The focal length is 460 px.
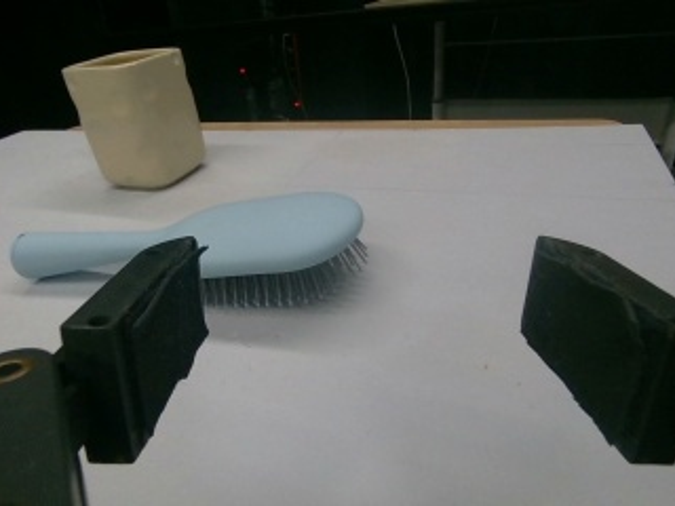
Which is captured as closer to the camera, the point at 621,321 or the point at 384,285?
the point at 621,321

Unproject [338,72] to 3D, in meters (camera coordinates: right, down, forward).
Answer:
(0.003, -0.689, 1.750)

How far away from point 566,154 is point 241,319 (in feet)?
0.967

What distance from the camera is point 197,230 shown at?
0.241 meters

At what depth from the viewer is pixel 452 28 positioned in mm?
1560

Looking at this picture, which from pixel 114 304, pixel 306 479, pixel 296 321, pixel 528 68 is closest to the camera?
pixel 114 304

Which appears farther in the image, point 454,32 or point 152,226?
point 454,32

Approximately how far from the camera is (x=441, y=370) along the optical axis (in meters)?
0.198

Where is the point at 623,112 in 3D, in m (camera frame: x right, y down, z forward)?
(0.913, -0.449, 1.478)

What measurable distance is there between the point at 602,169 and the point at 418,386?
252 mm

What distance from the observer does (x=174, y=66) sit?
1.258ft

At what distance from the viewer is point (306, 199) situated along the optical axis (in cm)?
24.6

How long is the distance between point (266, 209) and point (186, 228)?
4.6cm

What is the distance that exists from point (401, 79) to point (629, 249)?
149.0 cm

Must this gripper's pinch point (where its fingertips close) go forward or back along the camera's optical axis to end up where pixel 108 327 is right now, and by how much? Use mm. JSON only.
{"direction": "back", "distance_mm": 49}

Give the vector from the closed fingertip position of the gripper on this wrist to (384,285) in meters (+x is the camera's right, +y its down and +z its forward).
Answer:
(0.020, 0.011, 0.140)

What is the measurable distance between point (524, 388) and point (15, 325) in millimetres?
267

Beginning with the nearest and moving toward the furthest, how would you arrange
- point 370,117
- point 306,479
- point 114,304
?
point 114,304 → point 306,479 → point 370,117

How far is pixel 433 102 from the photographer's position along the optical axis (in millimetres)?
1591

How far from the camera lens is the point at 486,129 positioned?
1.452 ft

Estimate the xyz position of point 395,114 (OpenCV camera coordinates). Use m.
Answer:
(0.213, -0.511, 1.700)

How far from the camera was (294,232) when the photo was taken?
21.8 centimetres

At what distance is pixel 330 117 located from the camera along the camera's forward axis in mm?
1874

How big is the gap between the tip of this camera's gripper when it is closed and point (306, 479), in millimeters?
89

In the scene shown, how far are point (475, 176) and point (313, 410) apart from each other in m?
0.242

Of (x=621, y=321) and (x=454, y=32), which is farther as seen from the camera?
(x=454, y=32)

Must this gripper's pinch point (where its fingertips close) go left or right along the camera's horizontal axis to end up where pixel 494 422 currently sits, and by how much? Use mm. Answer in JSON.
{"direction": "right", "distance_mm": 53}
